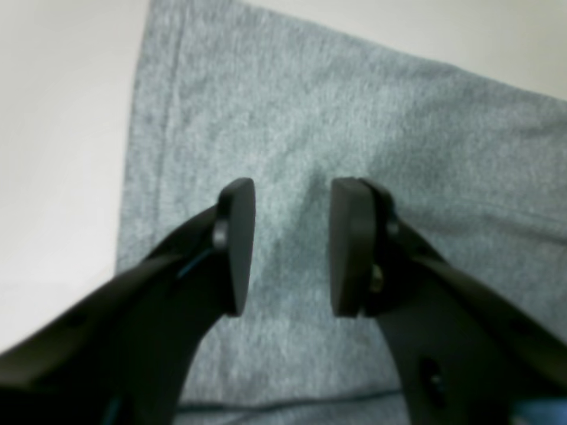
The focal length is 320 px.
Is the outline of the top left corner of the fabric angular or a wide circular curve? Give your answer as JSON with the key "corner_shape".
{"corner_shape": "angular"}
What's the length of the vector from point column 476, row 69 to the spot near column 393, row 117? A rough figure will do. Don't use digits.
Eight centimetres.
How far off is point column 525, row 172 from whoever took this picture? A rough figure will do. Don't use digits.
Twenty-four centimetres.
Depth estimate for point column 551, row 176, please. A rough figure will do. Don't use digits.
Twenty-four centimetres.
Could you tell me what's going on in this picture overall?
A piece of grey fabric, with some folds or creases in it, lies on a pale, plain surface. Two black gripper fingers reach in from the bottom of the view, over the fabric.
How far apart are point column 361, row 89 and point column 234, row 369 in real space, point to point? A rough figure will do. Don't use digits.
Twenty centimetres.
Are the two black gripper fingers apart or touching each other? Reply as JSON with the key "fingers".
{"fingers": "apart"}
